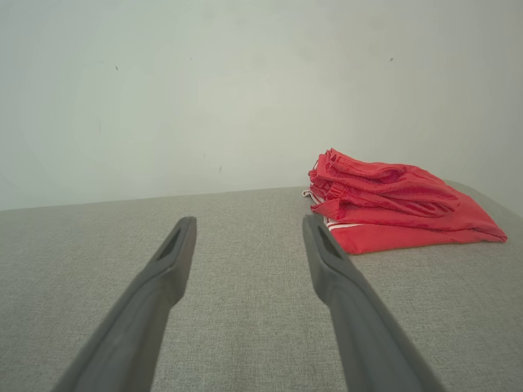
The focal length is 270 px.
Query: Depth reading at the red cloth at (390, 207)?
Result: ~32.3 cm.
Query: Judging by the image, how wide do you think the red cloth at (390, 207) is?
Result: ~10.0 cm.
